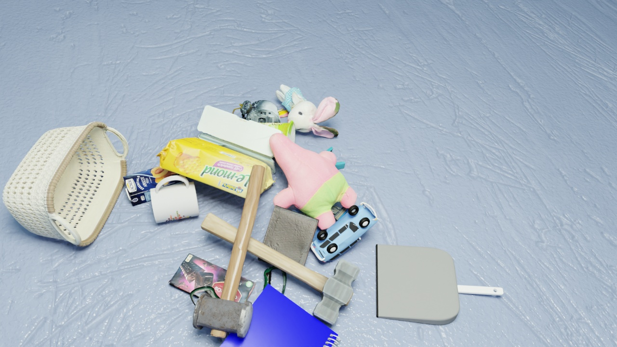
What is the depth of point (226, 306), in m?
0.79
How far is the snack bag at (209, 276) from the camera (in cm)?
86.7
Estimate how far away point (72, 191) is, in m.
0.83
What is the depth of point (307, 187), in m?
0.92
